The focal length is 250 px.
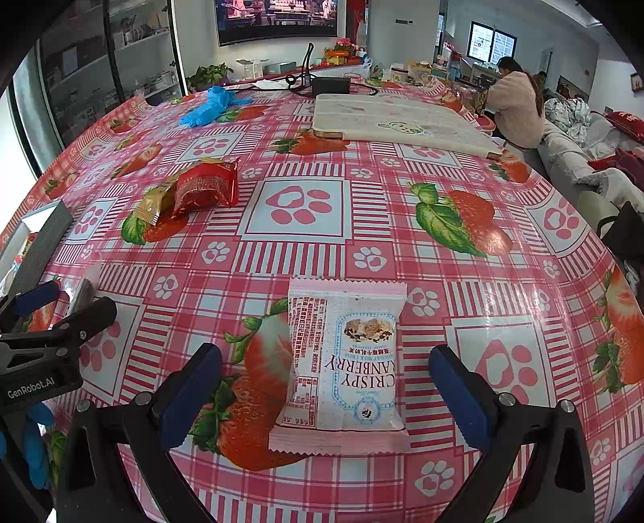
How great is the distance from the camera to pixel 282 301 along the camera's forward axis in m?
0.130

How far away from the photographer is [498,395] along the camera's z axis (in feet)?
0.199

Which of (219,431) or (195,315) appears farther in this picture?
(195,315)

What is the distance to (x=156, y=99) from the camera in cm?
106.4

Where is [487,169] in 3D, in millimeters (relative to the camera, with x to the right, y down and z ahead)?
(188, -122, 222)

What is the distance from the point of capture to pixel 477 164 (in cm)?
22.7

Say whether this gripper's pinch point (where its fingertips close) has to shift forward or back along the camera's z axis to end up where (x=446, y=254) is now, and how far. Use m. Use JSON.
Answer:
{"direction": "forward", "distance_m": 0.019}

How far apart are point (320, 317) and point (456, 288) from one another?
0.085 m

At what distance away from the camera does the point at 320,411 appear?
8.4 cm

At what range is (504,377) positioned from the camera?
0.100 meters

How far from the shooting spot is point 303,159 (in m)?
0.213

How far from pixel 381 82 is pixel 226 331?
60.8 centimetres

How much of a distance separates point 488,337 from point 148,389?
188 mm

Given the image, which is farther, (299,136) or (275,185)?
(299,136)

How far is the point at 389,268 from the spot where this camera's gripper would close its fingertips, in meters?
0.057

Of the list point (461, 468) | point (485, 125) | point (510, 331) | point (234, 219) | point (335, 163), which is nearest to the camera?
point (461, 468)

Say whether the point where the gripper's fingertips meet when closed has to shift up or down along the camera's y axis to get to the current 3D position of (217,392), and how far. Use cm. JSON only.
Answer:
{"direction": "down", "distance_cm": 1.9}

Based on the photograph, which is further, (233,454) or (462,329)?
(462,329)

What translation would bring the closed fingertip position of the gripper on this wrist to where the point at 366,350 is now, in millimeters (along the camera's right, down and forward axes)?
(16, -6, -34)

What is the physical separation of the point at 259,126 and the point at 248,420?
31.7 centimetres

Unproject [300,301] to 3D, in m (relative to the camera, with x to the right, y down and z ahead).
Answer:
(-0.011, 0.012, 0.114)

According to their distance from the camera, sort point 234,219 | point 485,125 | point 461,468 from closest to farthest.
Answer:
1. point 461,468
2. point 234,219
3. point 485,125

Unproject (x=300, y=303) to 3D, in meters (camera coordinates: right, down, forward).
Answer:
(-0.011, 0.013, 0.114)

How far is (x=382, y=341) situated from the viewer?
0.319 ft

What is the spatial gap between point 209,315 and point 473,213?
205 millimetres

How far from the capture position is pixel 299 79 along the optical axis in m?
0.399

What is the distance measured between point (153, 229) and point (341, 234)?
0.151 meters
